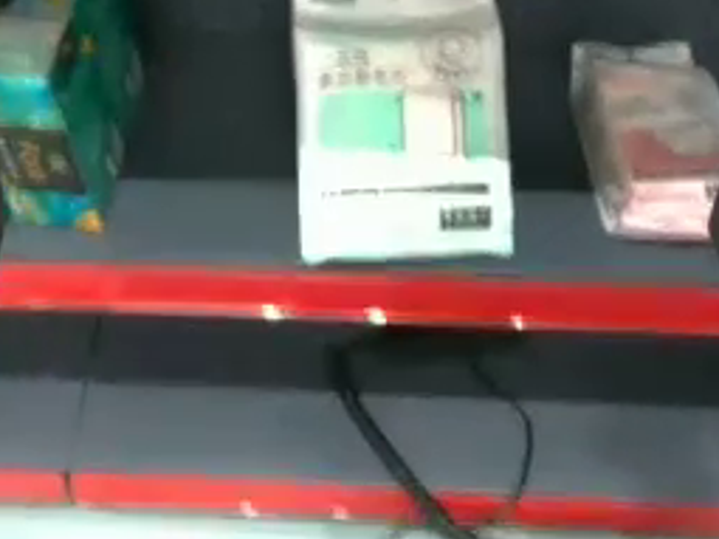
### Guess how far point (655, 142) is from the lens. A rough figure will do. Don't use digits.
eighty-two centimetres

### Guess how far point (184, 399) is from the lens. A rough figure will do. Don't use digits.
one hundred fifteen centimetres

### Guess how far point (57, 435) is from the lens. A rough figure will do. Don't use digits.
one hundred fourteen centimetres

